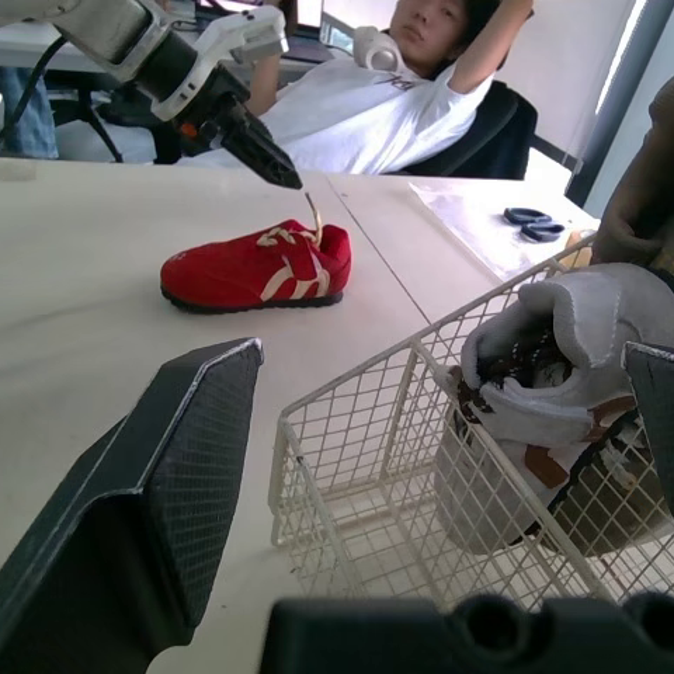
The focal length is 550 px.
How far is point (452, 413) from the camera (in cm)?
23.5
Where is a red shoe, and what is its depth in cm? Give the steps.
Location: (271, 267)
Edges: (162, 273), (350, 260)
Span in pixels = √((350 - 162)² + (273 - 260)²) = 188 px
Actual span ≈ 15.6 cm
Distance = focal length × actual span / span in pixels = 550 × 15.6 / 188 = 45.6 cm
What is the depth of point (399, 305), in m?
0.538
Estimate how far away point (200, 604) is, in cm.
7.1
